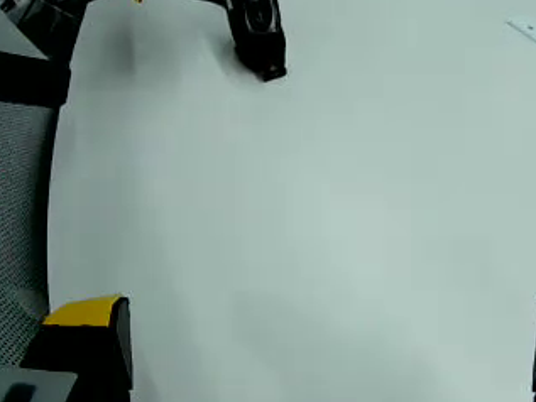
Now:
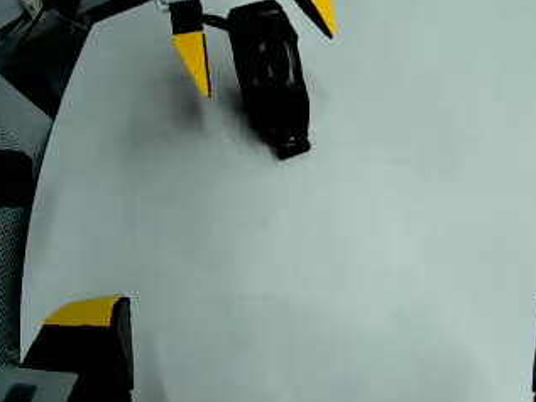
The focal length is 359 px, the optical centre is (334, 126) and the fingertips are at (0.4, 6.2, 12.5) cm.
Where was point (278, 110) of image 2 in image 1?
[264, 46]
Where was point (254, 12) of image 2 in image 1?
out of view
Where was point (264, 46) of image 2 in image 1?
out of view
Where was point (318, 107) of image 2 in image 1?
[292, 51]
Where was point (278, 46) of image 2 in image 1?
[265, 0]
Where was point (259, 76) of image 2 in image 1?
[251, 21]
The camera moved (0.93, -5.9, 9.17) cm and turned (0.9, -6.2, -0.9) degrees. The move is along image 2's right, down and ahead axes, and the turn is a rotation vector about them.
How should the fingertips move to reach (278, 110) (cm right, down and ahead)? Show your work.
In image 1: (264, 46)
Lens distortion: small
With the camera's turn undone = (264, 46) rotated by (-0.9, 6.2, 0.9) degrees = (305, 52)
Disparity in y = 52 − 110 = -58 px
Pixels from centre = 52 − 126 = -74 px
Depth = (focal length × move down − pixels from centre × move ahead) ÷ disparity = (359 × (-5.9) − (-74) × 9.17) ÷ (-58) = (-2118.1 − (-678.58)) ÷ (-58) = -1439.52 ÷ (-58) = 24.8 cm
Right of the camera = (x − centre x) × depth ÷ focal length = (278 − 334) × 24.8 ÷ 359 = -3.9 cm
Down from the camera = (y − centre y) × depth ÷ focal length = (110 − 126) × 24.8 ÷ 359 = -1.1 cm
From the fingertips = (right, down, depth) − fingertips = (-3.9, -1.1, 24.8) − (0.4, 6.2, 12.5) = (-4.3, -7.3, 12.3) cm
If I closed now, would that point be between the fingertips? no
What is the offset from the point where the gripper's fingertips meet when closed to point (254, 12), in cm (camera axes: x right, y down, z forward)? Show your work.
In image 1: out of view, so can't triangulate
Estimated depth ≈ 23.0 cm
Right of the camera ≈ -5.4 cm
Down from the camera ≈ -7.7 cm
From the fingertips = (right, down, depth) − fingertips = (-5.4, -7.7, 23.0) − (0.4, 6.2, 12.5) = (-5.8, -13.9, 10.5) cm
If I closed now, would that point be between the fingertips? no
